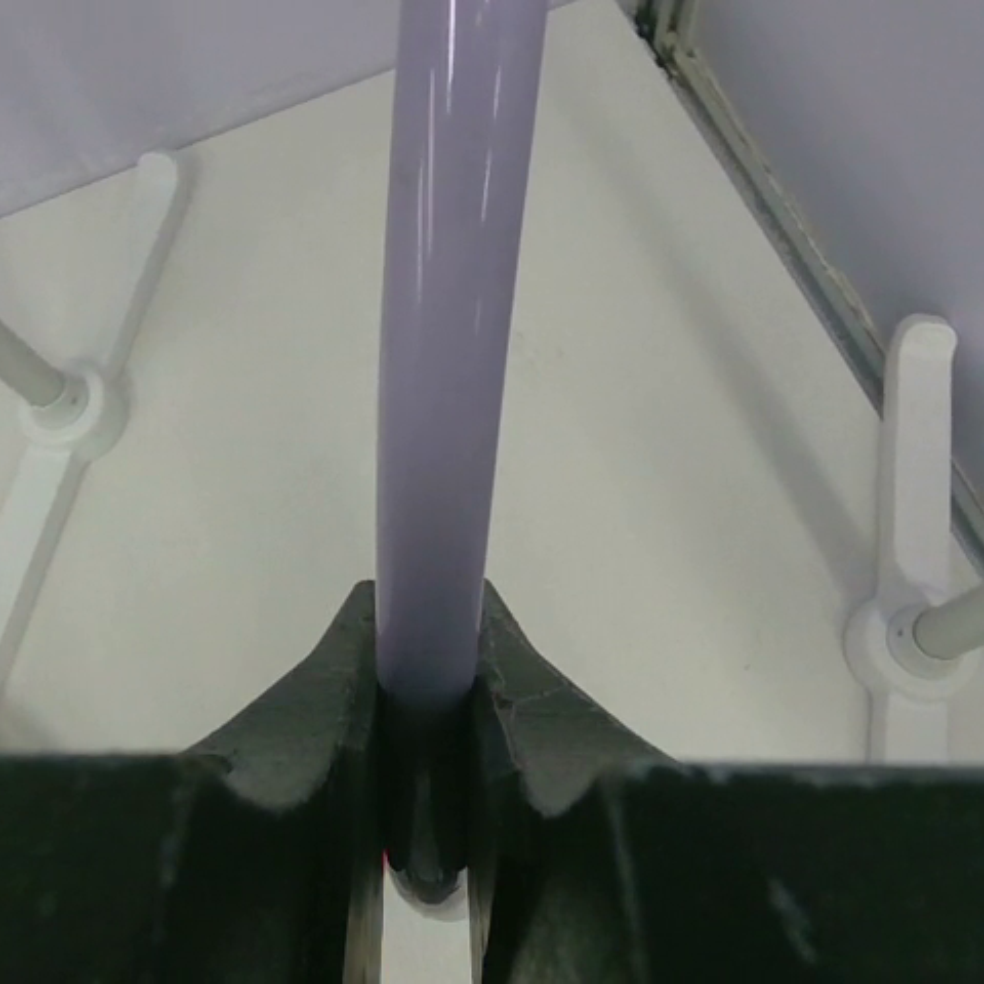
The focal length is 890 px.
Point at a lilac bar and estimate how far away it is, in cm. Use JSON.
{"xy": [454, 70], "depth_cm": 7.3}
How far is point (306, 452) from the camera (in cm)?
52.7
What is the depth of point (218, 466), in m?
0.53
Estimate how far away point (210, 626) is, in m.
0.50
